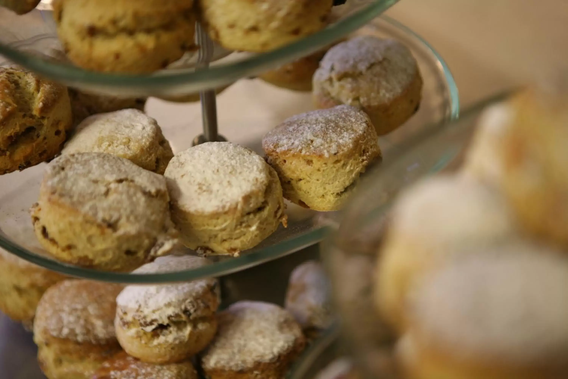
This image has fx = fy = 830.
**Question:** Pick the nearer of the cracked scone top at (103, 212) and the golden brown scone top at (367, 70).
**Answer:** The cracked scone top.

**Question:** What is the true 3D distance from the cracked scone top at (103, 212) to the golden brown scone top at (367, 70)? No need to be exact.
**Answer:** 18cm.

**Question:** How long is it, the golden brown scone top at (367, 70)? No need to be exact.
**Answer:** 6cm.

**Question:** Give your best guess for how wide the cracked scone top at (103, 212) is. No need to be exact.
**Answer:** 6cm.

